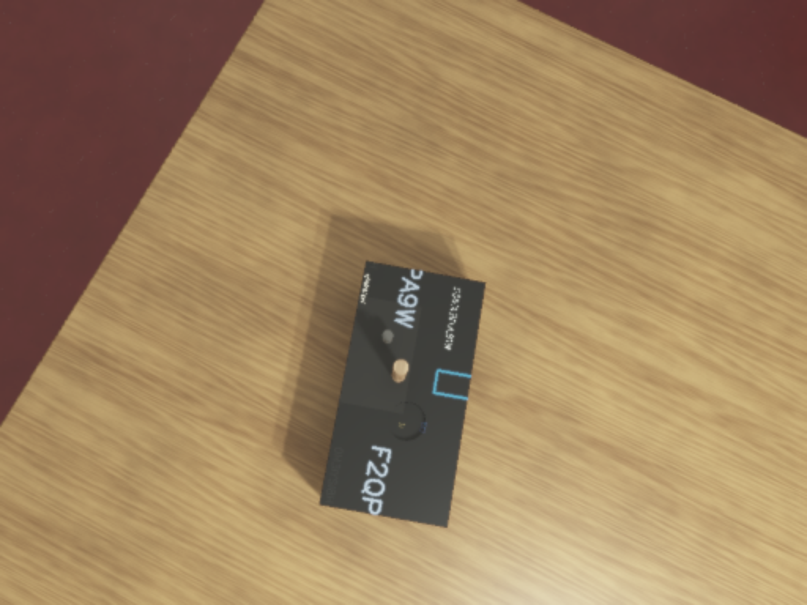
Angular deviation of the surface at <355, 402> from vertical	90°
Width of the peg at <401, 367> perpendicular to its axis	1 cm
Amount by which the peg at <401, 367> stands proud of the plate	5 cm
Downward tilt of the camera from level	78°
